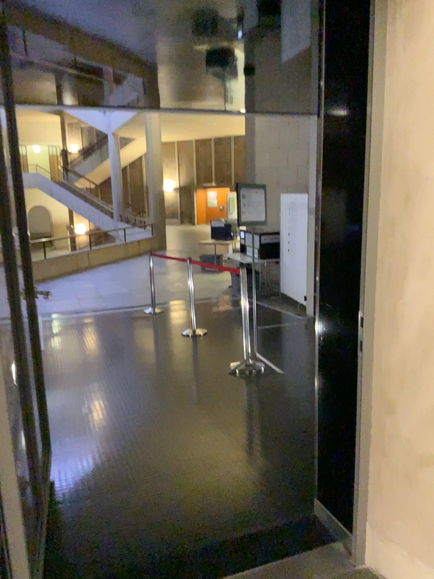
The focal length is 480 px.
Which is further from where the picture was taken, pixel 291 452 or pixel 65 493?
pixel 291 452

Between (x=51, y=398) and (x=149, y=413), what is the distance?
843mm

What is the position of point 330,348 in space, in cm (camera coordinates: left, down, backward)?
(-51, 29, -216)

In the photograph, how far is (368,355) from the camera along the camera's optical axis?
1.84 metres

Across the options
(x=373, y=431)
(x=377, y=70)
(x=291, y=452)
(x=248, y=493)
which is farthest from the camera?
(x=291, y=452)

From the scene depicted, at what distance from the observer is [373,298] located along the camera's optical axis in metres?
1.79

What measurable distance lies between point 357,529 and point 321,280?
1.08 m

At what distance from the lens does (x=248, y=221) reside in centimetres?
462

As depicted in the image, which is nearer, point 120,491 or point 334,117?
point 334,117

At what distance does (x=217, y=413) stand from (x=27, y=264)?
200cm

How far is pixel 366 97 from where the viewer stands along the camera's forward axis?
66.9 inches

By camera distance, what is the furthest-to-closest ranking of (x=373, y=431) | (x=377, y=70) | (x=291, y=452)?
(x=291, y=452)
(x=373, y=431)
(x=377, y=70)

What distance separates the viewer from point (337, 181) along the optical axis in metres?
1.98

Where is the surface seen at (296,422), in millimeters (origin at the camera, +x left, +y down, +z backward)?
(-563, 983, -3367)

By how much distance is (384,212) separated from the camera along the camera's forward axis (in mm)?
1727

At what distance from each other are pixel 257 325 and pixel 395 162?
10.3ft

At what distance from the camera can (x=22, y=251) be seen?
84.5 inches

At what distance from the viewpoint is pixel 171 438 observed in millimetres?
3205

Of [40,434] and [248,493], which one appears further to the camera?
[248,493]

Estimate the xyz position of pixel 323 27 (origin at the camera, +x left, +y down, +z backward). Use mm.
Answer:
(-428, -1022, -1912)

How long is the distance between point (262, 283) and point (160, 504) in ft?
8.47

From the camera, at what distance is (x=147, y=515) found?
7.88 feet

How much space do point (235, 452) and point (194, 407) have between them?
825mm
